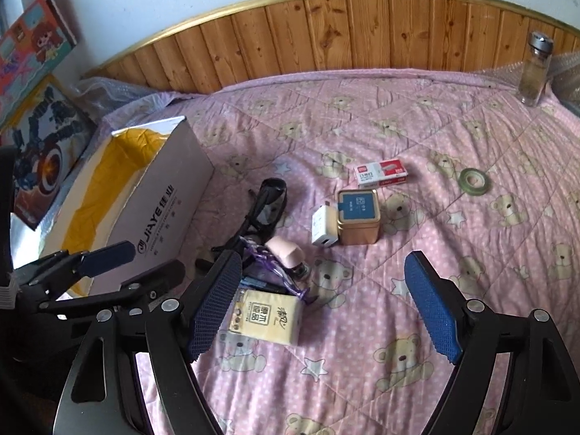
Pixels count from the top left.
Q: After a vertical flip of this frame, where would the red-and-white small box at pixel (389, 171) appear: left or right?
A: right
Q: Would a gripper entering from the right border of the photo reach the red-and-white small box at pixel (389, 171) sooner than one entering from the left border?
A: yes
